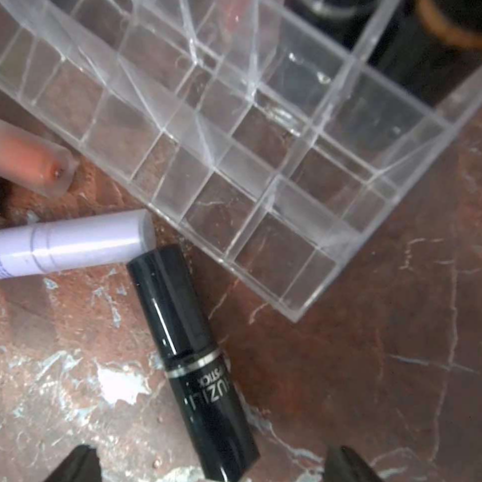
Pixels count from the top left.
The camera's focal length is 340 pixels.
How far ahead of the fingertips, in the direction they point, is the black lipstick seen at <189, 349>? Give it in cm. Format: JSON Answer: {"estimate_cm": 2.4}
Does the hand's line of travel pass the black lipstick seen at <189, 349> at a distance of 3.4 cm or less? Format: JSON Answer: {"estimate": true}
